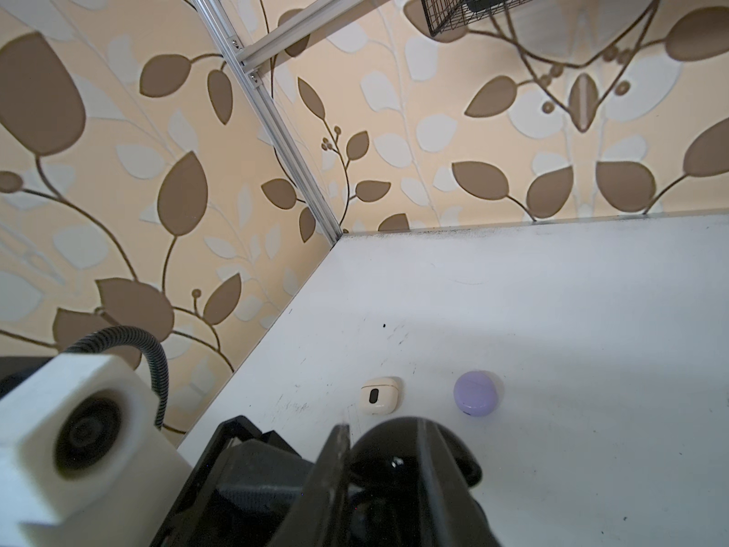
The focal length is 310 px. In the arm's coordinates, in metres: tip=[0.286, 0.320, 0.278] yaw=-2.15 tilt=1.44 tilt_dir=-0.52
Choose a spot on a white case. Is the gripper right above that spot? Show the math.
White case: at (380, 395)
Going straight down, the gripper lands at: (383, 445)
Error right in the picture ~ -0.101 m
Error up in the picture ~ 0.189 m
Picture right, in the arm's axes = (cos(yaw), sin(yaw)) = (cos(-2.15), sin(-2.15)) = (-0.547, -0.837)
Picture up, in the arm's axes = (-sin(yaw), cos(yaw)) = (0.837, -0.547)
Move = error right * picture right + error up * picture up = -0.101 * (-0.547, -0.837) + 0.189 * (0.837, -0.547) = (0.213, -0.019) m
Goal = tip + move = (0.286, 0.320) + (0.213, -0.019) = (0.499, 0.301) m
Distance to move = sqrt(0.213**2 + (-0.019)**2) = 0.214 m
Lined up (within 0.02 m)? 0.214 >= 0.02, so no
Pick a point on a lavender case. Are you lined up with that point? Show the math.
Lavender case: at (478, 393)
Going straight down, the gripper lands at: (383, 445)
Error right in the picture ~ 0.020 m
Error up in the picture ~ 0.163 m
Picture right, in the arm's axes = (cos(yaw), sin(yaw)) = (cos(-2.15), sin(-2.15)) = (-0.547, -0.837)
Picture up, in the arm's axes = (-sin(yaw), cos(yaw)) = (0.837, -0.547)
Move = error right * picture right + error up * picture up = 0.020 * (-0.547, -0.837) + 0.163 * (0.837, -0.547) = (0.125, -0.106) m
Goal = tip + move = (0.286, 0.320) + (0.125, -0.106) = (0.411, 0.214) m
Distance to move = sqrt(0.125**2 + (-0.106)**2) = 0.164 m
Lined up (within 0.02 m)? 0.164 >= 0.02, so no
